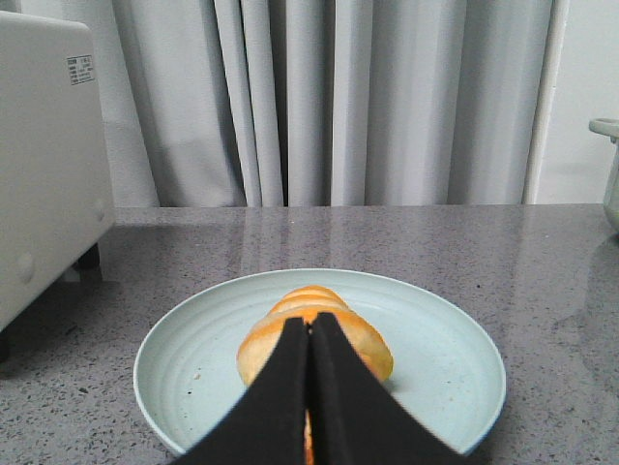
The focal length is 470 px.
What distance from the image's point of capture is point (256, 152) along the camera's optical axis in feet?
1.998

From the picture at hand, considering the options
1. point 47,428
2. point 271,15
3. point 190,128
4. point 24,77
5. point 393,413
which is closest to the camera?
point 393,413

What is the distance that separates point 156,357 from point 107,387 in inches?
1.37

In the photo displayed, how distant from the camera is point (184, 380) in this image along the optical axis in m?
0.273

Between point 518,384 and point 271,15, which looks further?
point 271,15

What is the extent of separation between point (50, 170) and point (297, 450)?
1.071 ft

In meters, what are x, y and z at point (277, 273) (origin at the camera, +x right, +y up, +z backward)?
(-0.028, -0.039, -0.362)

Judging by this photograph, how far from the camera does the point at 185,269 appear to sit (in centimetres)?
43.4

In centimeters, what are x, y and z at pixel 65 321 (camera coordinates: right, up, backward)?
(-17.9, -7.1, -34.5)

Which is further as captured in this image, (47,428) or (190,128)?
(190,128)

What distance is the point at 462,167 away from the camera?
0.652 m

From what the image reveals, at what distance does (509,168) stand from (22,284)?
566 mm

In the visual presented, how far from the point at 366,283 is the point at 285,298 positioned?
0.273 feet

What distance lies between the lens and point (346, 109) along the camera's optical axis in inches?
23.49

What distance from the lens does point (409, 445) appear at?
0.064m

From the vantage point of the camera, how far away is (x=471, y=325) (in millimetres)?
294

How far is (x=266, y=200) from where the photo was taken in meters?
0.629
